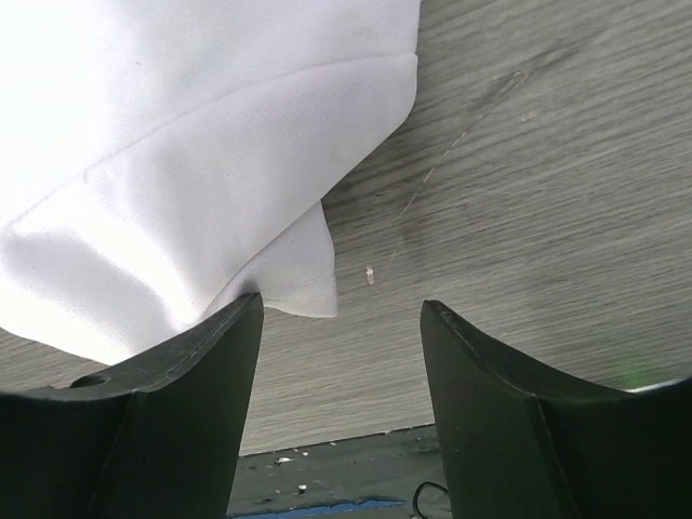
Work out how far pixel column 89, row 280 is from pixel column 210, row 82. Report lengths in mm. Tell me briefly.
Pixel column 210, row 82 lies at a distance from pixel column 89, row 280 of about 90 mm.

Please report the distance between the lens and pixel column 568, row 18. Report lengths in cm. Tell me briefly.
The camera sees pixel column 568, row 18 at a depth of 11.5 cm.

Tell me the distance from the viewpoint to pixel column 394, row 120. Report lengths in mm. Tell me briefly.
Along the camera's viewing axis, pixel column 394, row 120 is 129 mm out.

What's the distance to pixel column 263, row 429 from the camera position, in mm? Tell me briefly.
The estimated depth of pixel column 263, row 429 from the camera is 226 mm.

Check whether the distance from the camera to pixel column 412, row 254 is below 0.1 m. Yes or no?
No

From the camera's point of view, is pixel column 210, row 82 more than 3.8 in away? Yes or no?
Yes

